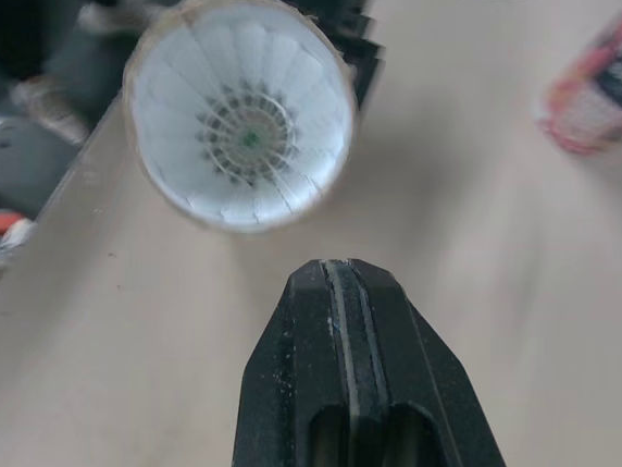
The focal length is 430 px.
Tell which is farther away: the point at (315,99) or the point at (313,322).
I think the point at (315,99).
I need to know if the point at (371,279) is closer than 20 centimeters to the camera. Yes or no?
yes
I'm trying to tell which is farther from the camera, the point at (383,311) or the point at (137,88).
Probably the point at (137,88).
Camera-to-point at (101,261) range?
The depth is 23.7 centimeters.
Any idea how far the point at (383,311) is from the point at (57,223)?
roughly 23.3 centimeters
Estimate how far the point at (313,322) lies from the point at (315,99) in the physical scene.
I get 9.6 centimeters.
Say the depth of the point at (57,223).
I'd say 24.1 centimeters.
